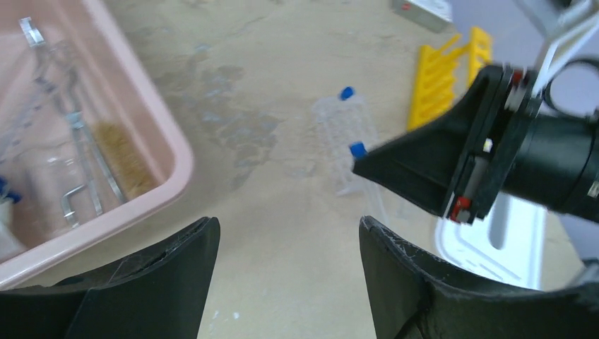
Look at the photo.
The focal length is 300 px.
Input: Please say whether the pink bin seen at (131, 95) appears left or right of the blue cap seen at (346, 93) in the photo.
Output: Left
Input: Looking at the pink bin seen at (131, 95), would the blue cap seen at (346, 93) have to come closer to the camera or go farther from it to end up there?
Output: Closer
